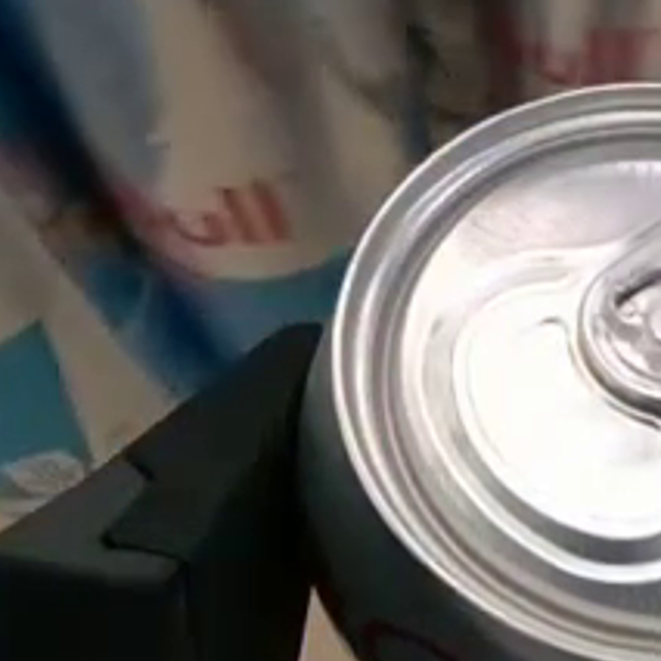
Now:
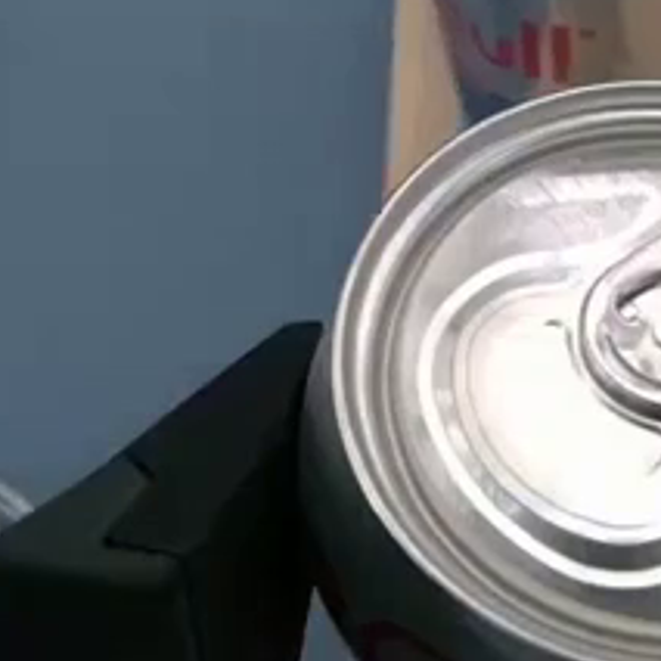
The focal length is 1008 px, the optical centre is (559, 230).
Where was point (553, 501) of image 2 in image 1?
moved
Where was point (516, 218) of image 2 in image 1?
moved
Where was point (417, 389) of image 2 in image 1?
moved
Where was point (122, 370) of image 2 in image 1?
out of view
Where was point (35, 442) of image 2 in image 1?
out of view
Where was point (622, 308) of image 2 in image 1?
moved
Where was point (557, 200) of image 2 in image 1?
moved
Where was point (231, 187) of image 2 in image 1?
out of view
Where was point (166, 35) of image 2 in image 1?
out of view
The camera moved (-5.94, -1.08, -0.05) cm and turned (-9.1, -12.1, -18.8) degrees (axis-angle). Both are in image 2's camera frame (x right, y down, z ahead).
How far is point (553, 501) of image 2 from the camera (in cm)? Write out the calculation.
In image 1: it moved, so can't triangulate
Depth ≈ 7.6 cm
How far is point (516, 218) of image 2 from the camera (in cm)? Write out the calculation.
In image 1: it moved, so can't triangulate
Depth ≈ 8.9 cm
